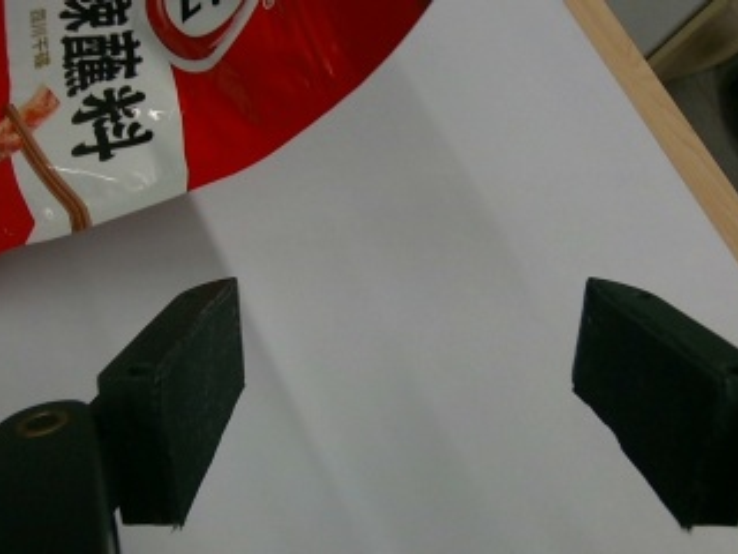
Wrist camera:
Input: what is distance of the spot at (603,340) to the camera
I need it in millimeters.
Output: about 93 mm
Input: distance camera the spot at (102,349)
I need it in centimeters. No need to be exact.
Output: about 19 cm
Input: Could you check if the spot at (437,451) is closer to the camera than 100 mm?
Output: no
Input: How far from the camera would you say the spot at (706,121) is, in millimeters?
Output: about 1502 mm
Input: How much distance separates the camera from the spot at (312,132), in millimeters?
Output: about 266 mm
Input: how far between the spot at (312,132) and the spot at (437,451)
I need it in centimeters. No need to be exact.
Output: about 17 cm
